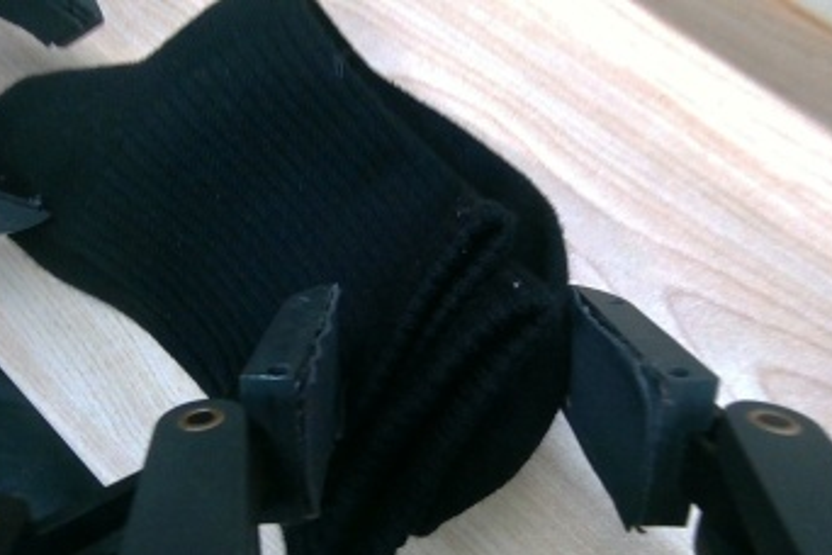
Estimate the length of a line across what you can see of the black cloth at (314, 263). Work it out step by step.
Physical size ~ 10.8 cm
Opposite edges: (146, 59), (498, 485)
Size in the image = sqrt((498 - 146)**2 + (485 - 59)**2) = 553 px
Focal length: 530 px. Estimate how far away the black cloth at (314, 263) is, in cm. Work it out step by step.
Distance = focal length * physical size / size in the image = 530 * 10.8 / 553 = 10.4 cm
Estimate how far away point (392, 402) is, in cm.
9.5
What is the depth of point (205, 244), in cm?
11.2
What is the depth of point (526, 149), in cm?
14.5
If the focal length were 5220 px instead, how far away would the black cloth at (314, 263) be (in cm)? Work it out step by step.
Distance = focal length * physical size / size in the image = 5220 * 10.8 / 553 = 101.9 cm
